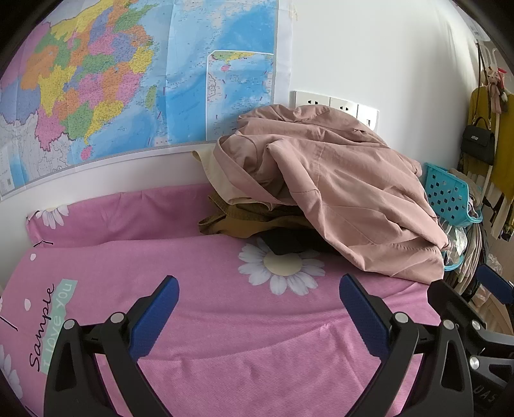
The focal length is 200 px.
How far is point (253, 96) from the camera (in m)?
0.321
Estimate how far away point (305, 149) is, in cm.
28.2
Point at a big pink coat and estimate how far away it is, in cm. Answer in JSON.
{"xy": [337, 186], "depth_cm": 26.3}
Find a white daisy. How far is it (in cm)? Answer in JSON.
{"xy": [283, 266], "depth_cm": 30.6}
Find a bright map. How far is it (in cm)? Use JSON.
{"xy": [128, 80], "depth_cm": 24.0}
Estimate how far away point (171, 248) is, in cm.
31.9
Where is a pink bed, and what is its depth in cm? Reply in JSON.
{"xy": [225, 337], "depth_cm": 20.3}
